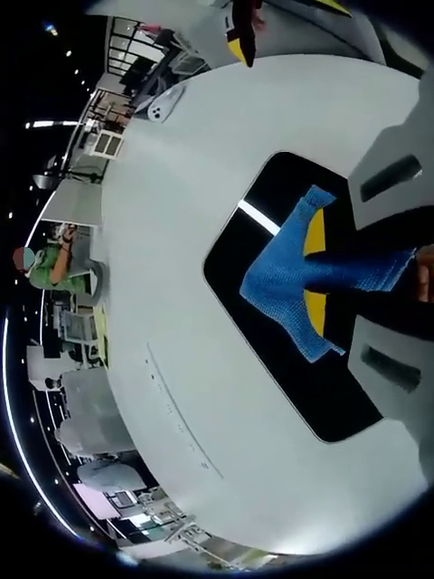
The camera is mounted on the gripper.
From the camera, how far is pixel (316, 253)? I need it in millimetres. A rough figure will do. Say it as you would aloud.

Ninety-six millimetres

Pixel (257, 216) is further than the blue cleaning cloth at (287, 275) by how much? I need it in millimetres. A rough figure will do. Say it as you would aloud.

Forty-six millimetres

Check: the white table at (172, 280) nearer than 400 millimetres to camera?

Yep

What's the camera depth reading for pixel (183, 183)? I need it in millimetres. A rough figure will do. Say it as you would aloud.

Two hundred seventy-two millimetres

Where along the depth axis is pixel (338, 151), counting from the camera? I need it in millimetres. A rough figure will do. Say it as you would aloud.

One hundred twelve millimetres

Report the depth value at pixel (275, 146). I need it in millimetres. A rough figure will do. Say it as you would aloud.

One hundred fifty-seven millimetres

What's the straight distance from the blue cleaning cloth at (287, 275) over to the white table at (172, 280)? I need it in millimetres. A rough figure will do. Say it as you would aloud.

One hundred eighty-nine millimetres

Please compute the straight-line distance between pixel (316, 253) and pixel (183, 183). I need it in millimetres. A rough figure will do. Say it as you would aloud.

Two hundred fifty millimetres

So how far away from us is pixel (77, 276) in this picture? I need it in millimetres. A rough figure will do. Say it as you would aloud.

One thousand one hundred fifty-seven millimetres

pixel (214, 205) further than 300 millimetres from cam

Nope

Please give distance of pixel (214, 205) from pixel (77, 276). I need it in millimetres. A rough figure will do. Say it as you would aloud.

One thousand four hundred thirty-eight millimetres

